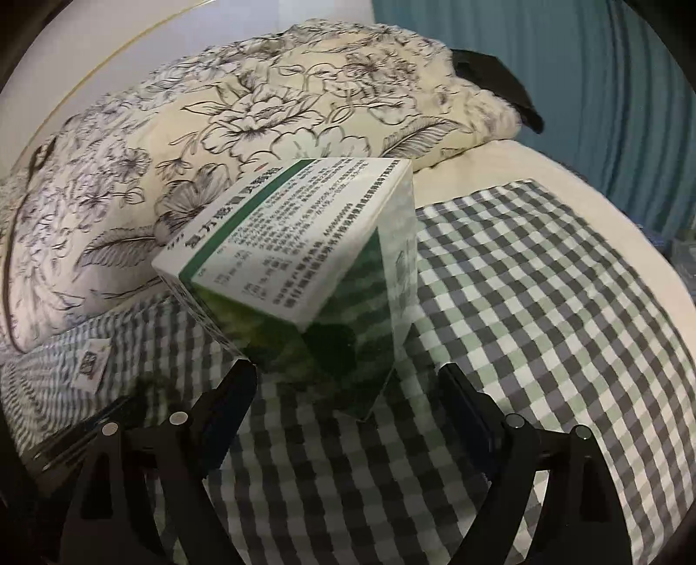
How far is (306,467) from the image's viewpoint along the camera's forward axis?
11.2 cm

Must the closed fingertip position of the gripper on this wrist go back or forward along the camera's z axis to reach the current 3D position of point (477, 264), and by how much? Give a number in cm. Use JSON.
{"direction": "forward", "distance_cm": 3.1}

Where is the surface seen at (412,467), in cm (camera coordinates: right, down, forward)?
(3.0, 8.1, 10.2)

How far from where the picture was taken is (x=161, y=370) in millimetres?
164

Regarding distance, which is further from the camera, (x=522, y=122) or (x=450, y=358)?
(x=522, y=122)

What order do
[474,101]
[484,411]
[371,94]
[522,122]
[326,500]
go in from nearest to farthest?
1. [484,411]
2. [326,500]
3. [371,94]
4. [474,101]
5. [522,122]

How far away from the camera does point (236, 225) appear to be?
83mm

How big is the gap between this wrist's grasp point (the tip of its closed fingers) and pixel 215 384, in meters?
0.092

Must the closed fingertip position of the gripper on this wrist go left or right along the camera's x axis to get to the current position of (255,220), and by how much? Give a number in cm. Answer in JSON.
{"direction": "left", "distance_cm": 3.1}

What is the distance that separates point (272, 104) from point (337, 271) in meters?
0.266

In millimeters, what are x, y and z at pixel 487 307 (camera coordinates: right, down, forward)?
(81, 9, 140)

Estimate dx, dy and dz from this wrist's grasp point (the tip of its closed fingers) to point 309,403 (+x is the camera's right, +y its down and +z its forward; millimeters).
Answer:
(-22, 23, 4)

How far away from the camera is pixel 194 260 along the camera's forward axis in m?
0.077

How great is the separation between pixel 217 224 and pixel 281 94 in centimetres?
23.8

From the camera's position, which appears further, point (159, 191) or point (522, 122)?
point (522, 122)

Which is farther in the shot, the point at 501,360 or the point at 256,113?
the point at 256,113

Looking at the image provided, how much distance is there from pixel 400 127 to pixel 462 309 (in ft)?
0.707

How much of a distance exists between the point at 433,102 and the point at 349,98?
111mm

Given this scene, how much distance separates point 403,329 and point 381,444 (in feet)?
0.192

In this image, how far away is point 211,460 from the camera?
0.205 ft

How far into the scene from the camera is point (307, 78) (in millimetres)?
237

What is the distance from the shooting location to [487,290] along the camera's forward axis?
0.147m

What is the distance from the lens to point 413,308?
0.147m

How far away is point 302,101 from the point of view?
0.228 m

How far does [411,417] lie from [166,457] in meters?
0.106

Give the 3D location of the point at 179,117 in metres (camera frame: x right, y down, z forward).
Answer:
(-0.190, -0.198, 0.211)

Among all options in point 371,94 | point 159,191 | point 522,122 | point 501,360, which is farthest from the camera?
point 522,122
